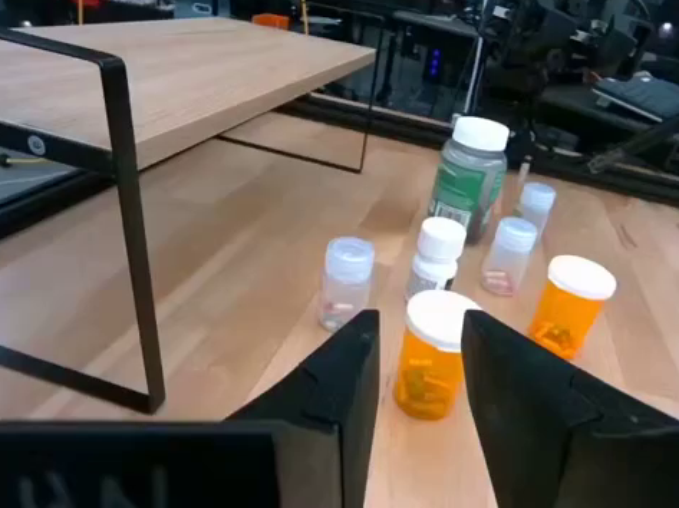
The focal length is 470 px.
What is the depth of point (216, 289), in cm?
34.7
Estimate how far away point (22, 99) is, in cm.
20.2
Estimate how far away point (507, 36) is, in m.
0.490
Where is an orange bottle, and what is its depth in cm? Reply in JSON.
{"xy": [431, 356], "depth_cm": 24.8}
